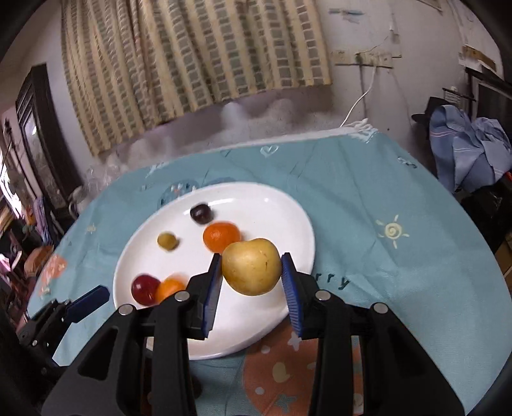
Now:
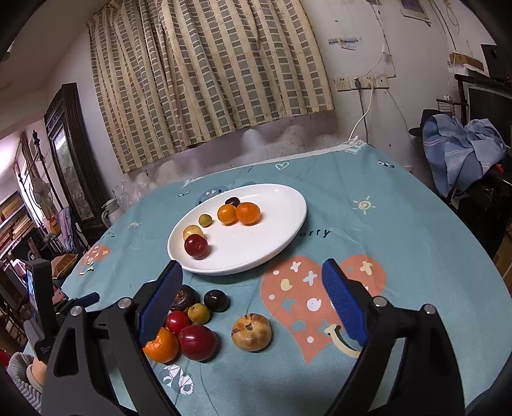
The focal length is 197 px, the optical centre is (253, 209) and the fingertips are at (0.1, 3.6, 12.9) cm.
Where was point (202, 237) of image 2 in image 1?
[155, 279]
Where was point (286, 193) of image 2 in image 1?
[282, 205]
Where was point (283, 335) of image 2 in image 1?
out of view
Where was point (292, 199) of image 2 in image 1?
[290, 217]
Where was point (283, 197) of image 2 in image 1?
[277, 212]
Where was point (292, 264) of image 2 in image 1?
[291, 336]
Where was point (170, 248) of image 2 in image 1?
[116, 284]
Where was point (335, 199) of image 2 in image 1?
[352, 217]
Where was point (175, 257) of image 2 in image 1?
[120, 299]
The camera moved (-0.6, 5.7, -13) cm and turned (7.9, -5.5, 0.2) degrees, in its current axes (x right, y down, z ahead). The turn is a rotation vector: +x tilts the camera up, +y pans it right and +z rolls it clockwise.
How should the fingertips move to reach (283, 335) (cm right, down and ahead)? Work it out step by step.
In image 1: out of view, so can't triangulate
Depth by eye: about 16.9 cm
Right of the camera: about 3.1 cm
Down from the camera: about 12.9 cm
Offset = (right, down, depth) - fingertips = (3.1, 12.9, 16.9) - (0.1, 3.6, 12.9) = (3.0, 9.3, 4.0) cm
Between the fingers? no
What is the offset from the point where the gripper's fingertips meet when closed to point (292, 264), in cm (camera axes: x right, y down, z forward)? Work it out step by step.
In image 1: (291, 336)
Lens distortion: too large to triangulate
Depth by eye: about 25.3 cm
Right of the camera: about 5.3 cm
Down from the camera: about 7.4 cm
Offset = (right, down, depth) - fingertips = (5.3, 7.4, 25.3) - (0.1, 3.6, 12.9) = (5.2, 3.8, 12.4) cm
Between the fingers? no
